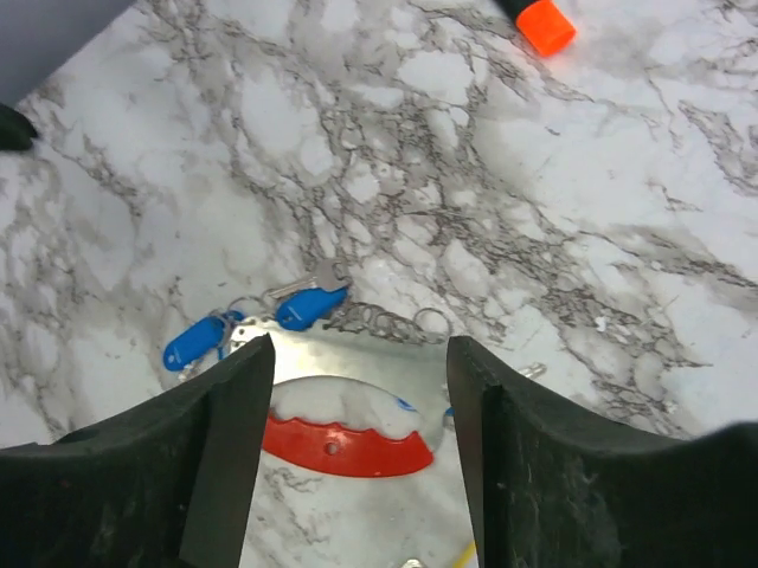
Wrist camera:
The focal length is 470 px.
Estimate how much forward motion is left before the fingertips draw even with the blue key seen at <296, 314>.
~8.9 centimeters
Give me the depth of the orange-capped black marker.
~30.7 centimeters
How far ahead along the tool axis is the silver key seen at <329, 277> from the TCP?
~11.7 centimeters
